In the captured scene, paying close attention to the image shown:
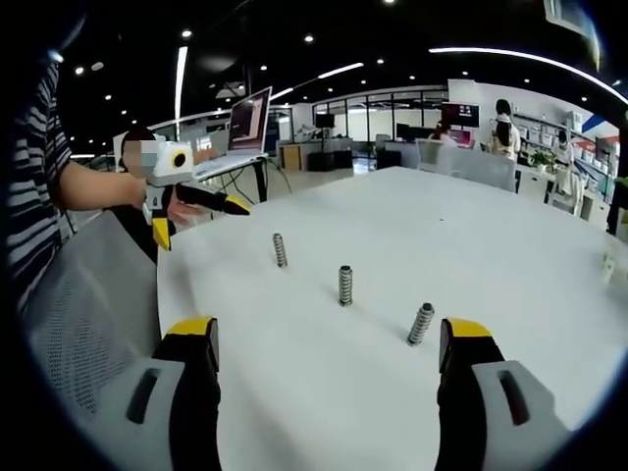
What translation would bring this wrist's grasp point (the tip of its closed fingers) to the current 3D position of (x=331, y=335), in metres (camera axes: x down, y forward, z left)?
(0.053, 0.086, -0.007)

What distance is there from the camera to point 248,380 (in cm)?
16.0

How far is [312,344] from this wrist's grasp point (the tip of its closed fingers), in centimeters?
9.7

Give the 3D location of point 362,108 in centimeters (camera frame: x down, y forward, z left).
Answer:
(-366.8, 530.8, -121.4)

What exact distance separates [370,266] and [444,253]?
5.65 inches

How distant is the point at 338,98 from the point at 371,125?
133.4cm

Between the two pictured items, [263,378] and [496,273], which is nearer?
[263,378]

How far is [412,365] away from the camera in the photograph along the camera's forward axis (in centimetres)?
16.1

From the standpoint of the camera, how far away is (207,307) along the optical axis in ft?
0.83

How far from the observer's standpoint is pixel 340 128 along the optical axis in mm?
5733

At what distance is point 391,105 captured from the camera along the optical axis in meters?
4.94

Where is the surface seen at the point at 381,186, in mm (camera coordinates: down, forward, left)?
(-170, 744, -223)

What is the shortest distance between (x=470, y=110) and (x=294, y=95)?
497.0 cm

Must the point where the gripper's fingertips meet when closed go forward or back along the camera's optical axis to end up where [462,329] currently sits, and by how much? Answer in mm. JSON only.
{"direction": "back", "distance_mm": 64}

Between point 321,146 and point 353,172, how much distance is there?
1.18 m

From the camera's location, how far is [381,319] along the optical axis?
22.4 cm

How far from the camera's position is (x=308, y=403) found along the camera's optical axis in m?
0.14

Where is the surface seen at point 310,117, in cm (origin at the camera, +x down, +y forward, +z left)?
(-354.0, 571.7, 33.6)

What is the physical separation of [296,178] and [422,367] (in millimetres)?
4831

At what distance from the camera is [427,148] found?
86.95 inches

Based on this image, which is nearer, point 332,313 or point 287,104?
point 332,313

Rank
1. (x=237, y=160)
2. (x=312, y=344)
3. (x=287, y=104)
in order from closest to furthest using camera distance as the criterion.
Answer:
1. (x=312, y=344)
2. (x=237, y=160)
3. (x=287, y=104)

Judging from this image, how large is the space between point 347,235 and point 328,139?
5423 mm

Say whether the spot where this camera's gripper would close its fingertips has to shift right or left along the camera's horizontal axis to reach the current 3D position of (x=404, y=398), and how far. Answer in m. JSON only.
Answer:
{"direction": "right", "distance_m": 0.070}

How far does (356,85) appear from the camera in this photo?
16.505 ft

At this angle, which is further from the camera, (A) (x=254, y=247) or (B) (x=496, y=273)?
(A) (x=254, y=247)

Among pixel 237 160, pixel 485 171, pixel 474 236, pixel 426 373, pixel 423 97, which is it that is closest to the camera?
pixel 426 373
